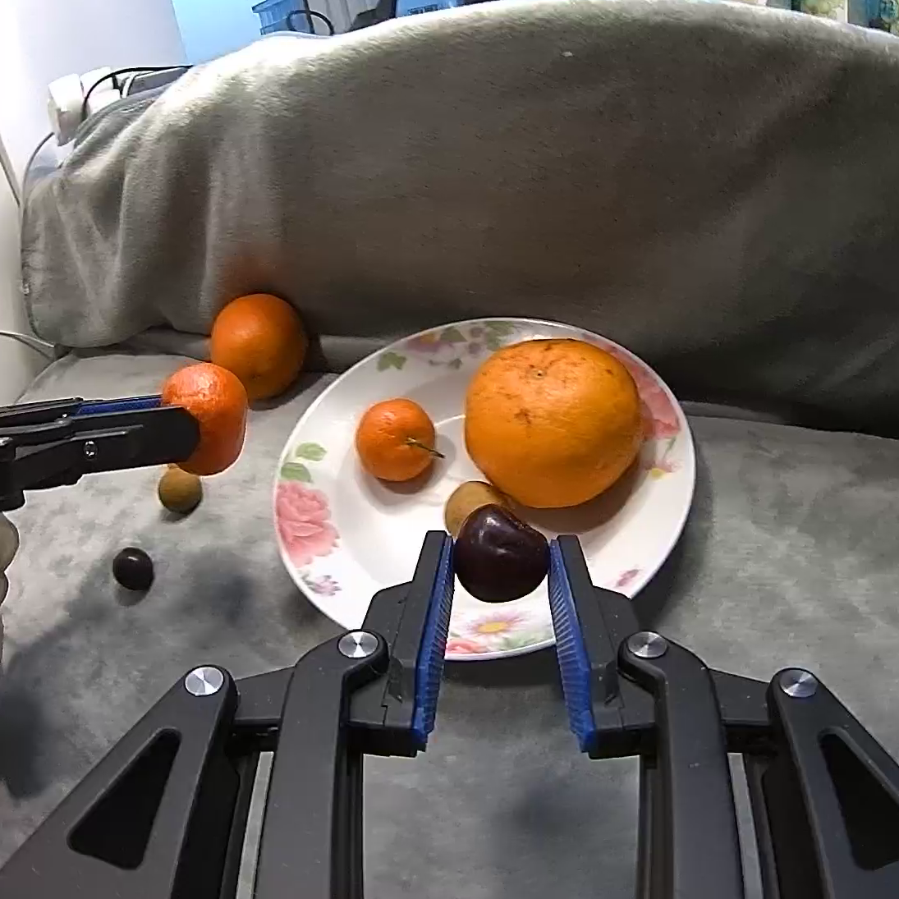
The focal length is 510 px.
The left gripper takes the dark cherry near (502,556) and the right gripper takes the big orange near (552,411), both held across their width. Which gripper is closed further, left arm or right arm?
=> Left arm
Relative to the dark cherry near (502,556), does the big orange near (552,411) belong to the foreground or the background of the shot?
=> The background
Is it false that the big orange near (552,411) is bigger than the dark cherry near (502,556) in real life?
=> No
